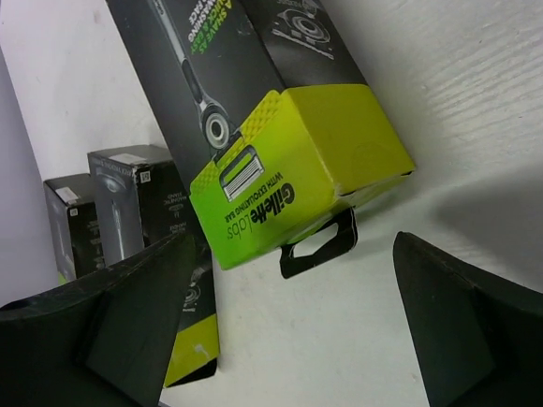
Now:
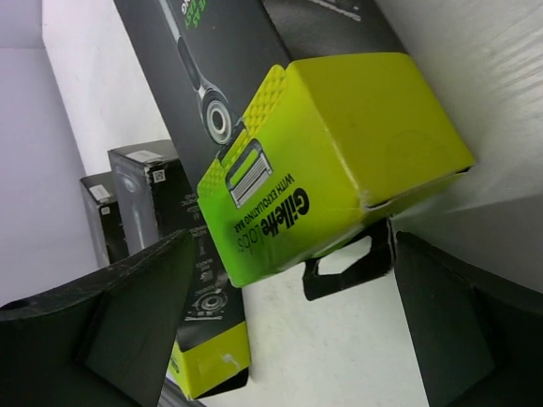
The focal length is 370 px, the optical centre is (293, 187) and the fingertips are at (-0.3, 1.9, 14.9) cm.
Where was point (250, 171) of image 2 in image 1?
[243, 171]
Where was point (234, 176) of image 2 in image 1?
[228, 175]
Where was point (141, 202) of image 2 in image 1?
[124, 201]
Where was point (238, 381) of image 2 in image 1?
[207, 371]
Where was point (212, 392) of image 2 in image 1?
[183, 381]
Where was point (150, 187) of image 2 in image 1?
[136, 187]
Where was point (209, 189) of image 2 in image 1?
[202, 186]
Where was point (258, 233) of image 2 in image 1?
[248, 221]
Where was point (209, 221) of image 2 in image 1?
[200, 214]
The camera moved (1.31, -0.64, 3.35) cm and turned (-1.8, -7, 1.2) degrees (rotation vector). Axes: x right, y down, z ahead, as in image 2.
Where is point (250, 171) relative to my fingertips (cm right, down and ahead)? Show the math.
In image 1: (243, 171)
Lens distortion: small
Corrected for the turn = (243, 171) rotated by (1.8, 7, -1.2) degrees = (288, 160)
Parallax in x = 288 − 250 = 38 px
Pixels from centre = 288 − 293 = -5 px
Depth = (focal length × move right − pixels from centre × move ahead) / parallax = (370 × 1.31 − (-5) × 3.35) / 38 = (484.7 − (-16.75)) / 38 = 501.45 / 38 = 13.2 cm
Right of the camera = (x − centre x) × depth / focal length = (250 − 293) × 13.2 / 370 = -1.5 cm
Down from the camera = (y − centre y) × depth / focal length = (171 − 187) × 13.2 / 370 = -0.6 cm
Offset = (right, down, depth) − fingertips = (-1.5, -0.6, 13.2) − (-0.3, 1.9, 14.9) = (-1.2, -2.5, -1.7) cm
Is that point where the fingertips would close? no
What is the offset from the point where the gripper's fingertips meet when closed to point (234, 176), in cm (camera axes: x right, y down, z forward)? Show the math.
In image 1: (228, 175)
Lens distortion: small
Corrected for the turn = (228, 175) rotated by (1.8, 7, -1.2) degrees = (273, 164)
Parallax in x = 273 − 234 = 39 px
Pixels from centre = 273 − 293 = -20 px
Depth = (focal length × move right − pixels from centre × move ahead) / parallax = (370 × 1.31 − (-20) × 3.35) / 39 = (484.7 − (-67)) / 39 = 551.7 / 39 = 14.1 cm
Right of the camera = (x − centre x) × depth / focal length = (234 − 293) × 14.1 / 370 = -2.2 cm
Down from the camera = (y − centre y) × depth / focal length = (176 − 187) × 14.1 / 370 = -0.4 cm
Offset = (right, down, depth) − fingertips = (-2.2, -0.4, 14.1) − (-0.3, 1.9, 14.9) = (-1.9, -2.3, -0.8) cm
Is that point where the fingertips would close? no
